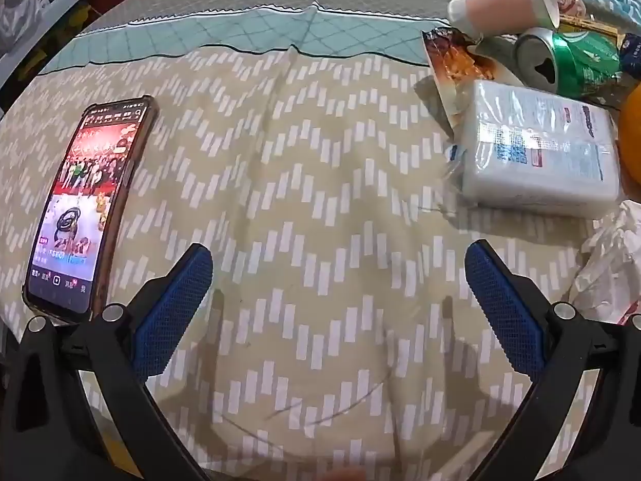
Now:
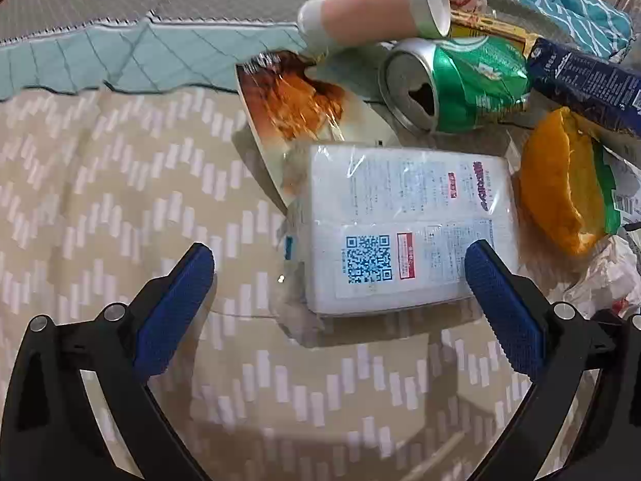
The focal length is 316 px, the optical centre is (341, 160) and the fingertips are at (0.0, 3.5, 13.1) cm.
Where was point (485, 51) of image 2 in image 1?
[587, 41]
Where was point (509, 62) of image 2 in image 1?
[605, 50]
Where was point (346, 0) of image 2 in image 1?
out of view
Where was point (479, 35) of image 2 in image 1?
[581, 31]
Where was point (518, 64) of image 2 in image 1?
[612, 51]
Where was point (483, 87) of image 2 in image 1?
[588, 63]
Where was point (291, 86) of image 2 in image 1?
[459, 53]
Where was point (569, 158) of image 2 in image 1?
out of view
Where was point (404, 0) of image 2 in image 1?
out of view
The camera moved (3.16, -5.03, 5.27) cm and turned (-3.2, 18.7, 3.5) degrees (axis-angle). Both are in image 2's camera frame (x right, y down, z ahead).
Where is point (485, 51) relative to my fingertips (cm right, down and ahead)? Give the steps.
Same point in image 1: (587, 41)
Lens distortion: too large to triangulate
Depth ≈ 19.8 cm
Right of the camera ≈ 10.2 cm
Down from the camera ≈ -7.8 cm
From the fingertips = (right, down, depth) − fingertips = (10.2, -7.8, 19.8) − (0.0, 3.5, 13.1) = (10.2, -11.3, 6.7) cm
Between the fingers? no
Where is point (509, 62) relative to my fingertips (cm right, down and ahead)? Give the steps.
Same point in image 1: (605, 50)
Lens distortion: too large to triangulate
Depth ≈ 18.9 cm
Right of the camera ≈ 11.6 cm
Down from the camera ≈ -6.8 cm
From the fingertips = (right, down, depth) − fingertips = (11.6, -6.8, 18.9) − (0.0, 3.5, 13.1) = (11.6, -10.3, 5.8) cm
Between the fingers? no
